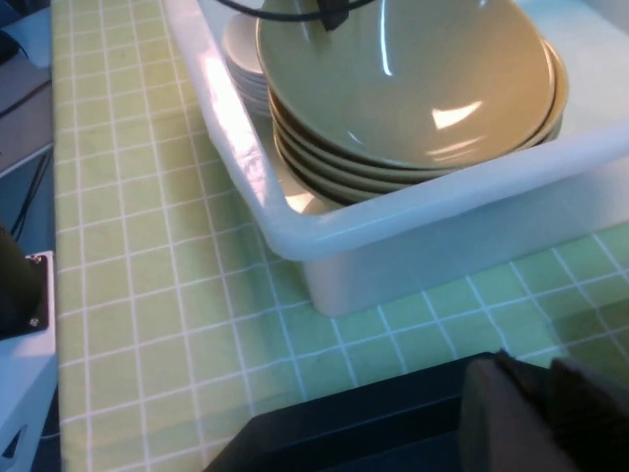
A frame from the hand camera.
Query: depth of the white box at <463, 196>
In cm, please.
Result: 36.4 cm
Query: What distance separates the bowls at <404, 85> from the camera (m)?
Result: 0.503 m
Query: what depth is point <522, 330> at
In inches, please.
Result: 18.1 in
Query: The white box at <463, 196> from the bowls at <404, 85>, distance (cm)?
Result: 17.4 cm
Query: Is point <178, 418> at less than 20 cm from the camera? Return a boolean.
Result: false
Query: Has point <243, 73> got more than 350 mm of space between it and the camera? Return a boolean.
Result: true
